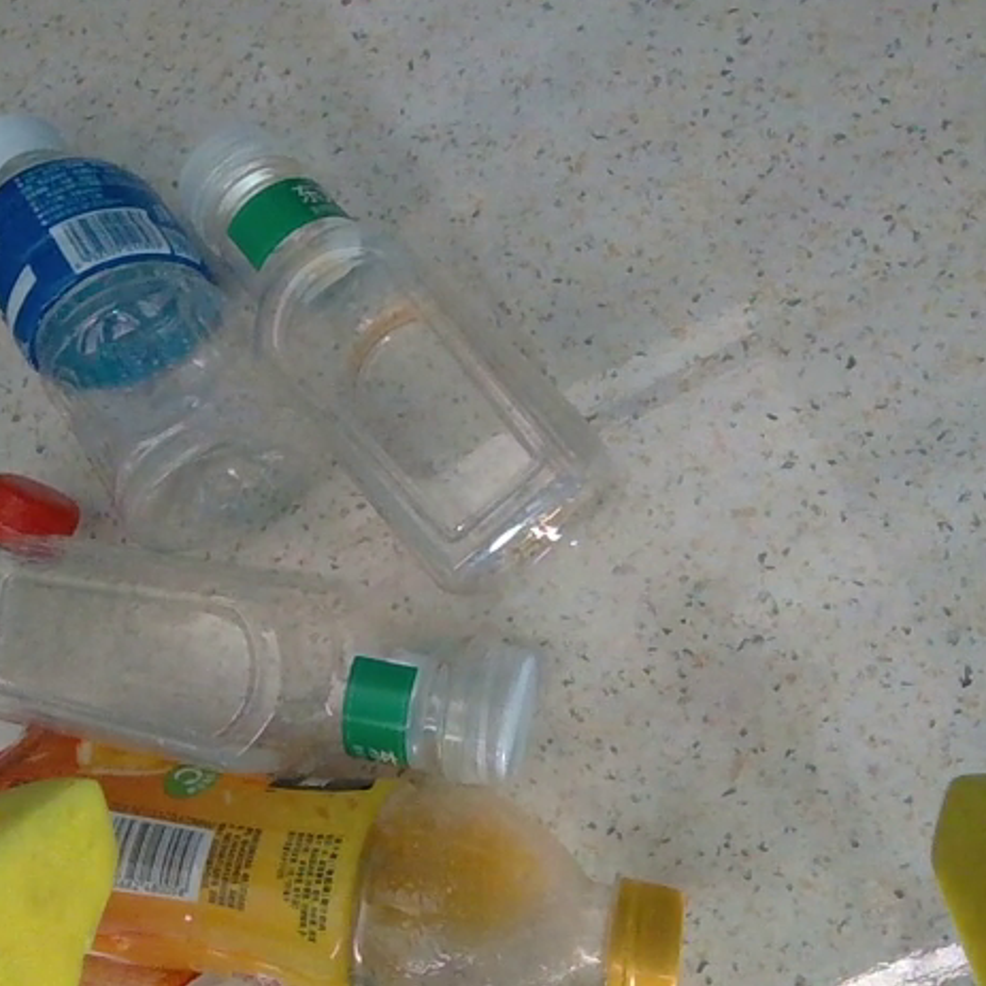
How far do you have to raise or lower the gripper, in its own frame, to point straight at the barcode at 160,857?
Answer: Down: 10.9 cm
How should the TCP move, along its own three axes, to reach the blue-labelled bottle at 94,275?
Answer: Left: 12.5 cm; up: 2.6 cm; forward: 18.3 cm
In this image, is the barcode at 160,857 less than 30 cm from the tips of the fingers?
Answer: Yes
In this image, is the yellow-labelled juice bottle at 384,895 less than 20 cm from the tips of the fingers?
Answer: Yes
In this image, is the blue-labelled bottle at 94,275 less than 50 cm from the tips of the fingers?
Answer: Yes
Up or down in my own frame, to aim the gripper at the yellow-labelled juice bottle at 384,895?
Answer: Down
